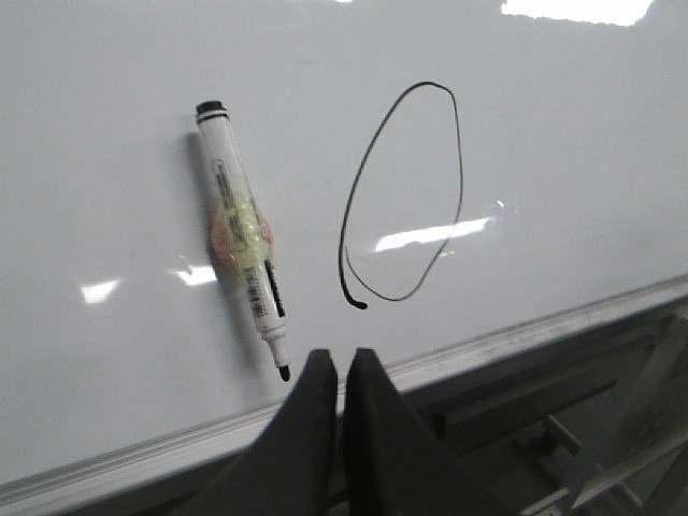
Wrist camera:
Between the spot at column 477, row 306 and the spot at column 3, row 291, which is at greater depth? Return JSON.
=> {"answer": "spot at column 477, row 306"}
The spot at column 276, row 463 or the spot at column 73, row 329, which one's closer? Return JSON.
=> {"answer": "spot at column 276, row 463"}
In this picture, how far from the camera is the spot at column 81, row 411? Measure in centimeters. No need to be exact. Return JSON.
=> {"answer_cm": 23}
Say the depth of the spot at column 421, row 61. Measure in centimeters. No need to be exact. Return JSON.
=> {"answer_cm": 33}
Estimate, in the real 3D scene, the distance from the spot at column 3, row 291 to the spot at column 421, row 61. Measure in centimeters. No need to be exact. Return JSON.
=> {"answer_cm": 26}
